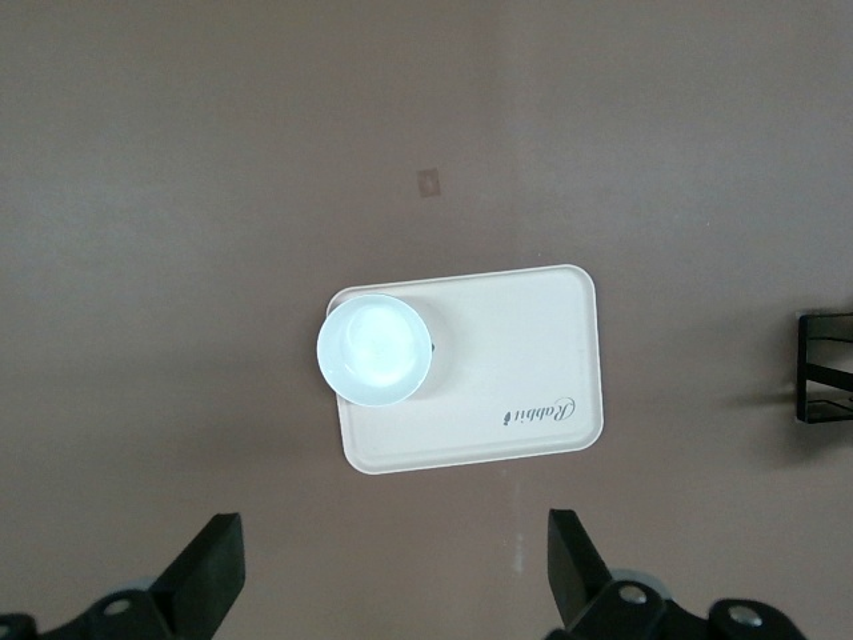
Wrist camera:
Input: If I'm the end effector, what's the offset to the white bowl at (375, 343) from my fingertips (cm)?
Output: 5.2 cm to the left, then 0.7 cm up, then 41.3 cm forward
